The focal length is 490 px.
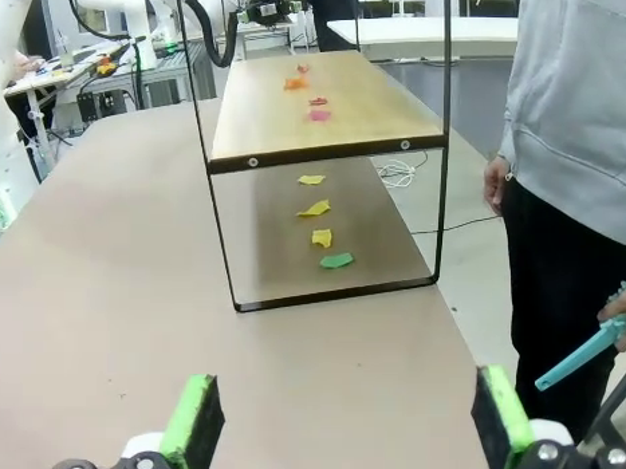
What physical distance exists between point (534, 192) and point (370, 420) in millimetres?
421

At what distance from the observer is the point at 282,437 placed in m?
0.345

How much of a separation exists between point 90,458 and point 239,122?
340 mm

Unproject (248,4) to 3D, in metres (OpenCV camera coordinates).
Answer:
(-0.133, -0.473, 0.916)

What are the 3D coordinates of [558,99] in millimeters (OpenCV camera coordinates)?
(298, -164, 521)

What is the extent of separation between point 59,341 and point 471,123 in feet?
9.712

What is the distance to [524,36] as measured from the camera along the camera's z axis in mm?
599

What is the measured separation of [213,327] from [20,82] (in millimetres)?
2667

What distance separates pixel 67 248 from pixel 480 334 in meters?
1.349

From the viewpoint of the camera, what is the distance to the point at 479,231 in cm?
210.1

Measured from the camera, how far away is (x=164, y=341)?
44.6 centimetres

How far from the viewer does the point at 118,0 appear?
85.09 inches

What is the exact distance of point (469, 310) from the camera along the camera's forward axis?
166.6cm

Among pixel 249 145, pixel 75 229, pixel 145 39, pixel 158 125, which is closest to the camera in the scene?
pixel 249 145

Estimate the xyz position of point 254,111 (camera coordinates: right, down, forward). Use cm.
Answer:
(-6.2, -12.9, 49.5)

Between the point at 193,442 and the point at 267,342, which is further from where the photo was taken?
the point at 267,342

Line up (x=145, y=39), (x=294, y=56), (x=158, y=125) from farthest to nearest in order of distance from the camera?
(x=145, y=39) → (x=158, y=125) → (x=294, y=56)

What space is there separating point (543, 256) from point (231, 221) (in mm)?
452

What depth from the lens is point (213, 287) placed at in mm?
512

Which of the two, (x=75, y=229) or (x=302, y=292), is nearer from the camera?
(x=302, y=292)

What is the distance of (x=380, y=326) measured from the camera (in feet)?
1.445

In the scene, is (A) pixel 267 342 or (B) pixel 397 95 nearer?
(A) pixel 267 342

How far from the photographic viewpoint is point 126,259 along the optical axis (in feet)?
1.886
